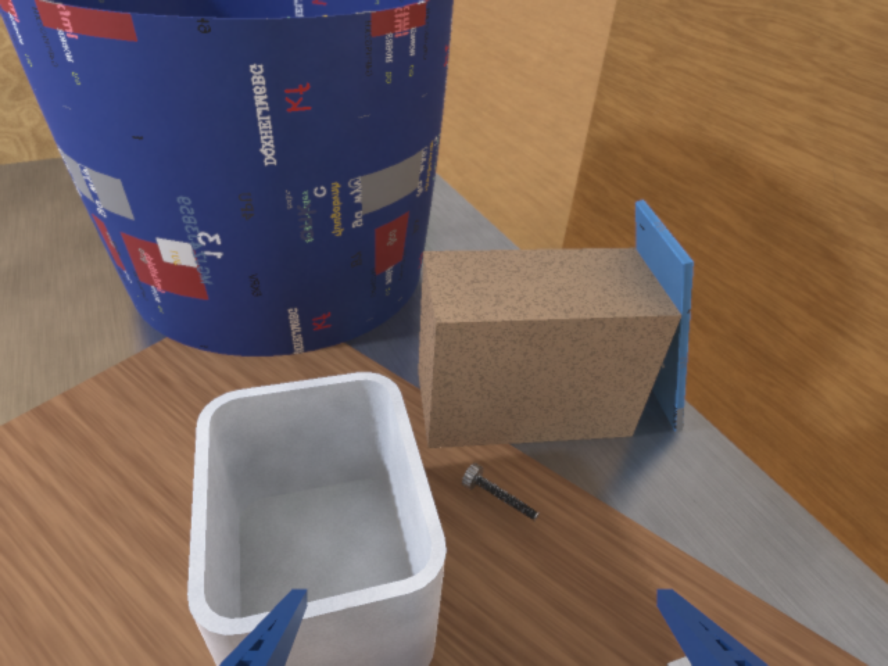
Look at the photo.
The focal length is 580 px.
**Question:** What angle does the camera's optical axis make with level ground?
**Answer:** Roughly 40 degrees

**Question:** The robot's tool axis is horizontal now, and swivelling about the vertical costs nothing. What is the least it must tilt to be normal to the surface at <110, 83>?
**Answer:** Roughly 2 degrees

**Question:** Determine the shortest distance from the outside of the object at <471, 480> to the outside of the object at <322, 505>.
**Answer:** Roughly 0.029 meters

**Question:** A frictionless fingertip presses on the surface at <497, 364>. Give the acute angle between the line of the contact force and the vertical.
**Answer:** Roughly 90 degrees

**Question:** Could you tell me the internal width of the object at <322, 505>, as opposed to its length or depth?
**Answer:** Roughly 0.065 meters

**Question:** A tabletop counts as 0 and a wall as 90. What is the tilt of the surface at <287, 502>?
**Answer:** Roughly 0 degrees

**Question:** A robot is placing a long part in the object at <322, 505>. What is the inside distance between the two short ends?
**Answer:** Roughly 0.083 meters

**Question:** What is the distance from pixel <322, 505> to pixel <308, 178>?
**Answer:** Roughly 0.147 meters

